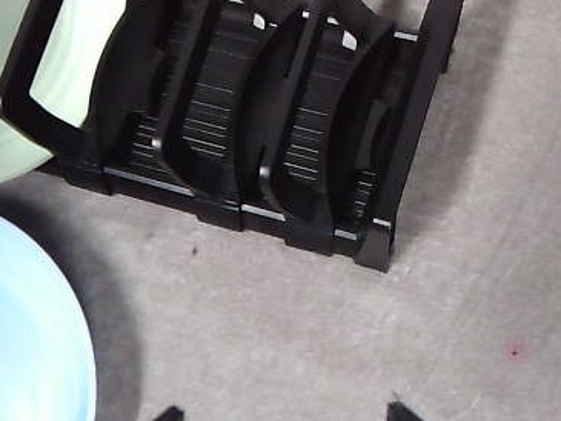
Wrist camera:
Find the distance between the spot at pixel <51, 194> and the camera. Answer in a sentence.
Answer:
The spot at pixel <51, 194> is at a depth of 36.3 centimetres.
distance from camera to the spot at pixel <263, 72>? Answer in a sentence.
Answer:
Looking through the camera, the spot at pixel <263, 72> is about 33.6 centimetres away.
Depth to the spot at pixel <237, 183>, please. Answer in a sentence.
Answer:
The spot at pixel <237, 183> has a depth from the camera of 31.8 centimetres.
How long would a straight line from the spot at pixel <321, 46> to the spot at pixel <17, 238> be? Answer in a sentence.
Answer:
The spot at pixel <321, 46> and the spot at pixel <17, 238> sit about 17.1 centimetres from each other.
